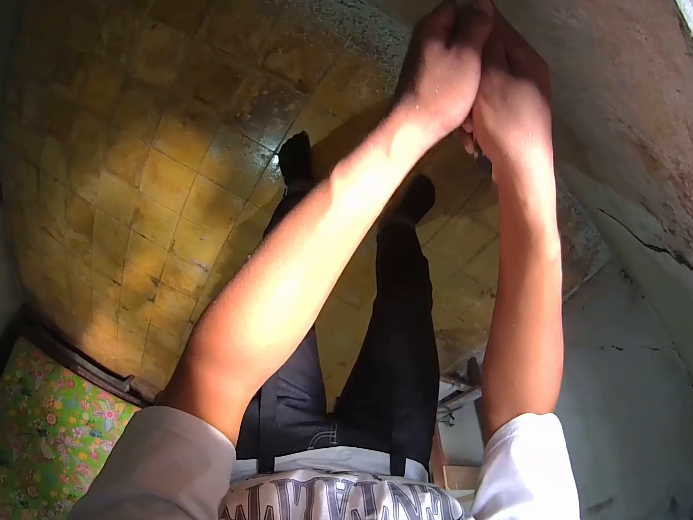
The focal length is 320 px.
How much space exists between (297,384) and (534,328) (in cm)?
38.3

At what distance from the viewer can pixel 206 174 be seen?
0.97 metres

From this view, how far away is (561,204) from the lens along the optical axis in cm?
101.1

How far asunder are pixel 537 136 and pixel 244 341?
0.25 meters

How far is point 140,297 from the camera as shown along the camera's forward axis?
1.35 meters

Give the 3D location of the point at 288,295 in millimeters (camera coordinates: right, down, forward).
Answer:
(-41, 25, 223)

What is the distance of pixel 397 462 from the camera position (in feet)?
1.36

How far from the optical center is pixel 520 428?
235mm

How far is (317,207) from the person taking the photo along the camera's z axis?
21.6cm

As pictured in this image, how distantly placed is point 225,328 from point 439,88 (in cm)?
22.3

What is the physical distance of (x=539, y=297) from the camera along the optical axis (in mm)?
212

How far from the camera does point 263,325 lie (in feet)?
0.73

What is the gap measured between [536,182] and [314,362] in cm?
49.1

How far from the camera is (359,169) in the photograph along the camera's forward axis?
20.8cm

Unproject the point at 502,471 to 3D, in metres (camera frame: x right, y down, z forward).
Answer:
(0.135, 0.185, 0.209)

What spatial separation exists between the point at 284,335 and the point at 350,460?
0.922 ft

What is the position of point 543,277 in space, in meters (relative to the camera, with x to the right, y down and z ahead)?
(0.145, 0.014, 0.204)
